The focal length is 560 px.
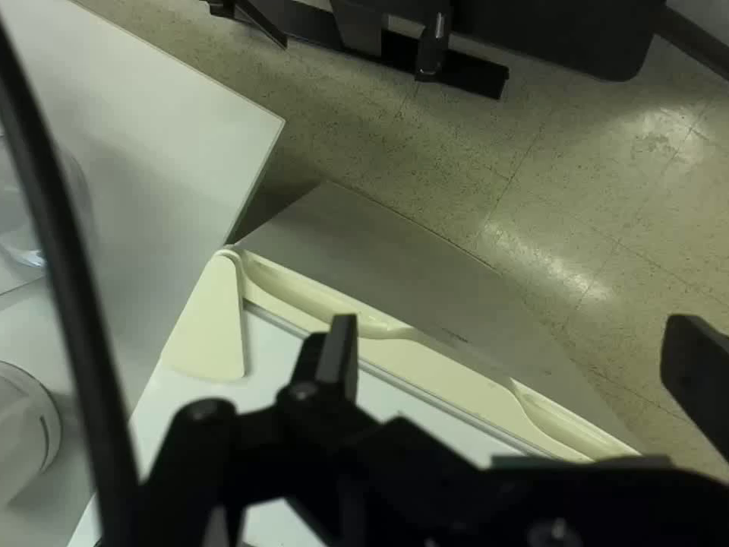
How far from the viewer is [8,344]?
669 mm

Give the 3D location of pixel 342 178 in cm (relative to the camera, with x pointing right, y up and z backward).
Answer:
(-5.4, 23.5, -139.5)

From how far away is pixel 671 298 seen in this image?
4.607 ft

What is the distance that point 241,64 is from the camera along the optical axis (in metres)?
1.357

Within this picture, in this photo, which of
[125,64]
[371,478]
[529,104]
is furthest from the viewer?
[529,104]

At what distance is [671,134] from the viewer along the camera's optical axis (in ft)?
4.324

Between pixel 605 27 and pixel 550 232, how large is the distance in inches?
32.25

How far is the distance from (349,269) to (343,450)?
0.513 meters

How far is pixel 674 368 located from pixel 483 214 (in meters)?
1.274

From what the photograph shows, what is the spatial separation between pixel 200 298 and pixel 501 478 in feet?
1.369

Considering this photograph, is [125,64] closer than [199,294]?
No

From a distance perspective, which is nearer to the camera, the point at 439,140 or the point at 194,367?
the point at 194,367

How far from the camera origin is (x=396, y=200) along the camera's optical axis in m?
1.399

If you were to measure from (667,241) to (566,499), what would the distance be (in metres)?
1.495

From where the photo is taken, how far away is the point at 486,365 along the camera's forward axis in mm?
514

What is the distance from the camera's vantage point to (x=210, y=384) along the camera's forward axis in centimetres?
49.9

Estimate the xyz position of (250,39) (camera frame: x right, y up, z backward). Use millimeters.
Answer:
(-268, 554, -1344)

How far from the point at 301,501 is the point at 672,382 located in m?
0.106

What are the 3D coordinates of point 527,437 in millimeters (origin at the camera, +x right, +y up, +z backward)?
(144, -145, -482)

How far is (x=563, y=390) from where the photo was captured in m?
0.541

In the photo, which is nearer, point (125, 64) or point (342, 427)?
point (342, 427)

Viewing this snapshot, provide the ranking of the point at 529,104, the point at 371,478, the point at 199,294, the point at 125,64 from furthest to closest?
the point at 529,104, the point at 125,64, the point at 199,294, the point at 371,478

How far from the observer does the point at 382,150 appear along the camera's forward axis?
1.374m
